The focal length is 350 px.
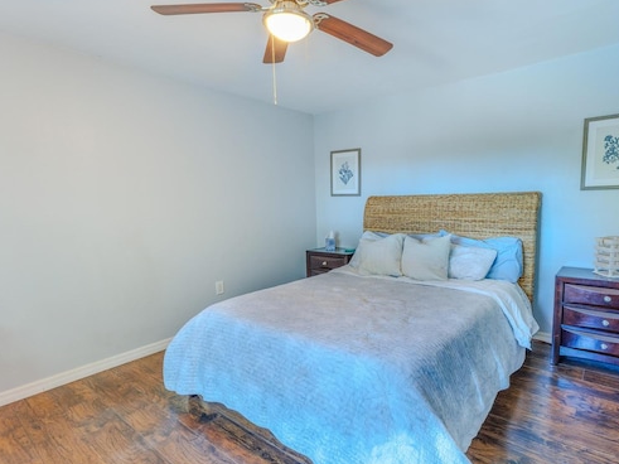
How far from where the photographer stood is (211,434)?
1.97 m

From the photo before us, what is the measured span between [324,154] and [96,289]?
111 inches

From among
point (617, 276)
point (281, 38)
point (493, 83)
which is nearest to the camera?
point (281, 38)

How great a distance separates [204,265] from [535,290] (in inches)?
119

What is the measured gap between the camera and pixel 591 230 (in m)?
2.60

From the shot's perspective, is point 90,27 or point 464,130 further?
point 464,130

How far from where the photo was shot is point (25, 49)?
2480 mm

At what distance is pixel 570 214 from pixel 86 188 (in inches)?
149

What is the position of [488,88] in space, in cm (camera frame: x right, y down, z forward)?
(160, -127, 304)

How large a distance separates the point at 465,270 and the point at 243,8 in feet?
7.65

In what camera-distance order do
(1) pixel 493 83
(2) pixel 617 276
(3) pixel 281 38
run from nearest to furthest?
(3) pixel 281 38
(2) pixel 617 276
(1) pixel 493 83

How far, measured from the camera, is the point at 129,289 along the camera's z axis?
2.99 metres

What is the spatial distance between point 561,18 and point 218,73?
2.49 m

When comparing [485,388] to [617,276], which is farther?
[617,276]

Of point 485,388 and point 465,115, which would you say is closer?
point 485,388

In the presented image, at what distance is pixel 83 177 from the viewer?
2.73 meters

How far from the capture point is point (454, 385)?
1.52m

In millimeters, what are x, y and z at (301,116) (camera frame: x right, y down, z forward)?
(-75, -1405, 4346)

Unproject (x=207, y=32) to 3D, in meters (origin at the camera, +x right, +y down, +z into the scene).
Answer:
(-0.64, -1.27, 2.33)

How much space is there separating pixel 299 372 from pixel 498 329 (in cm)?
131

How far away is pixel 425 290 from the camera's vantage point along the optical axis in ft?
8.14

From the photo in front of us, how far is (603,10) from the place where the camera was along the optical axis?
1979 mm

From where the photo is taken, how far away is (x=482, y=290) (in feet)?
7.78
